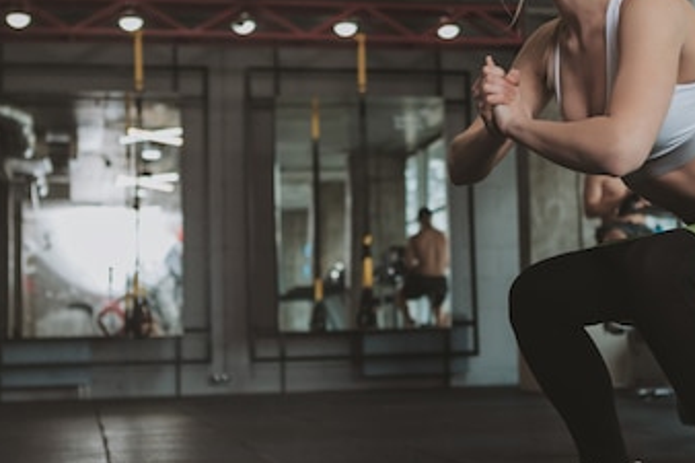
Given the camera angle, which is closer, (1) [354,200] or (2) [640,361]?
(2) [640,361]

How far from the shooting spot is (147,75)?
440 inches

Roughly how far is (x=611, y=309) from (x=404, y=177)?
8608mm

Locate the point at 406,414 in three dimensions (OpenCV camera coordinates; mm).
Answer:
(322, 1001, 7245)

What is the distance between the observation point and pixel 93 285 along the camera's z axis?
10366 mm

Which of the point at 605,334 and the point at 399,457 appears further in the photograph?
the point at 605,334

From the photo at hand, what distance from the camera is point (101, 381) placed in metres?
10.9

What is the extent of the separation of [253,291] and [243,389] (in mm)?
825

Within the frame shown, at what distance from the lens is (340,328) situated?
1074 centimetres

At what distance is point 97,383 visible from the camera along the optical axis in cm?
1088

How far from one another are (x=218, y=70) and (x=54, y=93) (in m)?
1.53

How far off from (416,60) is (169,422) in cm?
538

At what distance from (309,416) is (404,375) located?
13.2 feet

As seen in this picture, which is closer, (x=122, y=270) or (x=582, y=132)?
(x=582, y=132)

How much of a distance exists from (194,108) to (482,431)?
6110 mm

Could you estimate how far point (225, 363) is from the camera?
11109mm

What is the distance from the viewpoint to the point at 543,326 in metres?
2.29

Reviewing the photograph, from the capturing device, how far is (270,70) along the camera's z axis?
11.4 meters

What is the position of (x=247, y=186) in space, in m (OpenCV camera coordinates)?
(-0.84, -0.38, 11.21)

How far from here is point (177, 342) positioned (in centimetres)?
1095

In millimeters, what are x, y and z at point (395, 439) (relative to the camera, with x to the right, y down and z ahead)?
(197, 841, 5367)

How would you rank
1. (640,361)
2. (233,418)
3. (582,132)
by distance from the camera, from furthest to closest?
(640,361), (233,418), (582,132)

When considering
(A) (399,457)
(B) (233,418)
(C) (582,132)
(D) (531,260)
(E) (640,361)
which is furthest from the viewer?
(D) (531,260)
